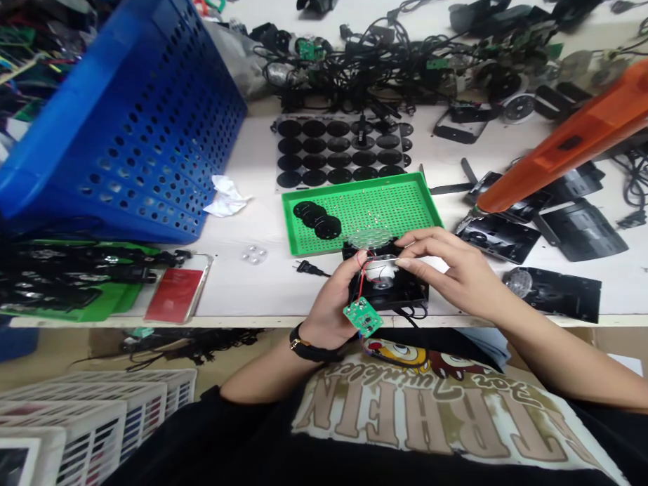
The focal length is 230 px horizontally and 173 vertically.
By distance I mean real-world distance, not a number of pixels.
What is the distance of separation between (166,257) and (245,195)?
190mm

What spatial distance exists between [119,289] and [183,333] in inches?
17.13

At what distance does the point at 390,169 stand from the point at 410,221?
143mm

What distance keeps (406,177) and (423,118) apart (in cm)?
20.2

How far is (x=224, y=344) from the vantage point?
873 millimetres

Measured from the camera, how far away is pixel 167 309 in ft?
1.506

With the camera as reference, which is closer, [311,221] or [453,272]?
[453,272]

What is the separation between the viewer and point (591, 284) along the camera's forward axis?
0.836 ft

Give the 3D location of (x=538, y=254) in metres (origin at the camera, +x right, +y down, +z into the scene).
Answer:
(0.350, 0.025, 0.323)

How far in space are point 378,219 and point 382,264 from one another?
0.162 meters

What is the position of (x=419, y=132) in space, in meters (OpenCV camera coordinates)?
(0.191, -0.291, 0.432)

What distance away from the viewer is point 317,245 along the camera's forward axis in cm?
38.8

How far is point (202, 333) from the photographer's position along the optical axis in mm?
689

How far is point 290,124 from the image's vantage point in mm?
477

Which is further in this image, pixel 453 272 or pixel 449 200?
pixel 449 200

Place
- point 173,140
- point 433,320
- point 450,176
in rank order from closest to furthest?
point 433,320
point 173,140
point 450,176

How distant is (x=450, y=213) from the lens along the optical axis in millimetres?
363

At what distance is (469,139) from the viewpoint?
0.396 metres

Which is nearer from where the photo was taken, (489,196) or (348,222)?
(489,196)

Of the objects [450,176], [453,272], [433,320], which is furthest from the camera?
[450,176]

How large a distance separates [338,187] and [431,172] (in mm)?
168

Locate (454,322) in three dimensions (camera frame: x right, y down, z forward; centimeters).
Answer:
(19.1, 15.5, 30.5)

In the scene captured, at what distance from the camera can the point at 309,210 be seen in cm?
40.9
